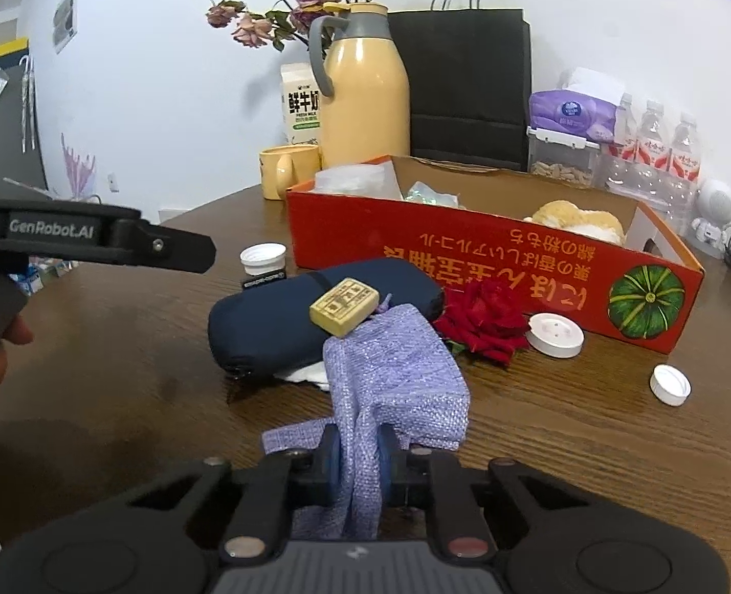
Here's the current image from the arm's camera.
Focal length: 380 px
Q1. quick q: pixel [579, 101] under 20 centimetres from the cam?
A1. No.

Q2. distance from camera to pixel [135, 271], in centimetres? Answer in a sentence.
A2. From the viewpoint of this photo, pixel [135, 271] is 36.8 centimetres away.

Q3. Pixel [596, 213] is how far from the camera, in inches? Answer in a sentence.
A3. In this image, the depth of pixel [596, 213] is roughly 12.5 inches.

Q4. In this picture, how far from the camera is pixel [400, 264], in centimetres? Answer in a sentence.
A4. Along the camera's viewing axis, pixel [400, 264] is 25.7 centimetres out.

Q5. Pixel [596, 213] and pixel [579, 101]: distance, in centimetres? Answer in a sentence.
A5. Measured point to point, pixel [596, 213] and pixel [579, 101] are 25.0 centimetres apart.

